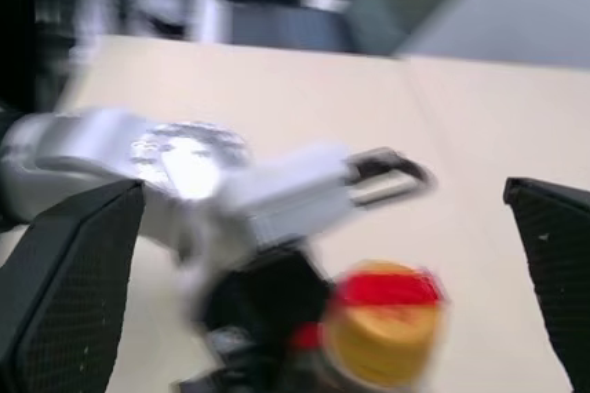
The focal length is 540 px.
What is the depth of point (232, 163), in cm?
25.6
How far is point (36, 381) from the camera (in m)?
0.06
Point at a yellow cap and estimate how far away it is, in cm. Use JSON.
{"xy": [381, 323], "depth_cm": 14.7}
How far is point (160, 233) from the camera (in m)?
0.26
